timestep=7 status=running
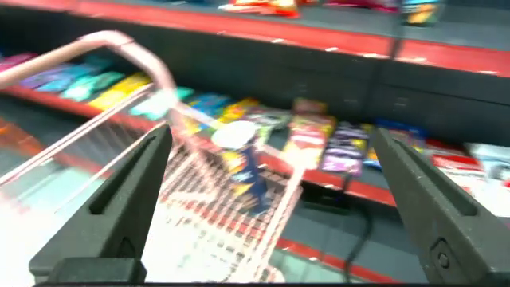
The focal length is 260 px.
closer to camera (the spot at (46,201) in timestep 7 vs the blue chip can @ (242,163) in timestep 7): the blue chip can @ (242,163) in timestep 7
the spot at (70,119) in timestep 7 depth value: 1648 mm
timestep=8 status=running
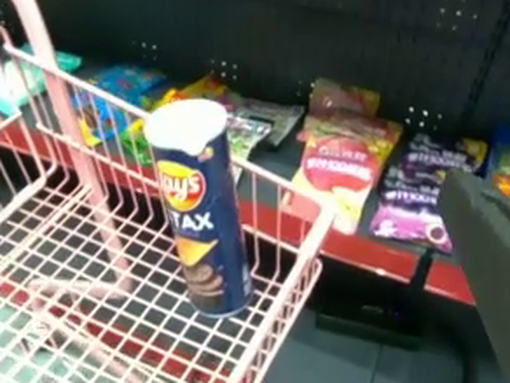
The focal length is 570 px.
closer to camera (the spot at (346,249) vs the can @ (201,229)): the can @ (201,229)
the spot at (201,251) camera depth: 491 mm
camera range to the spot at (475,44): 877 mm
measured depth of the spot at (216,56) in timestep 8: 1027 mm
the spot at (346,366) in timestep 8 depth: 1080 mm
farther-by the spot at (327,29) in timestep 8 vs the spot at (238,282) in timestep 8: 399 mm
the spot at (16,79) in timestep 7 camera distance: 477 mm
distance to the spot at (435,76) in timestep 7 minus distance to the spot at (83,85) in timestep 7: -363 mm
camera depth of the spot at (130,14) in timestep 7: 679 mm
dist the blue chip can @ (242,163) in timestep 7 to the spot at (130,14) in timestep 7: 541 mm
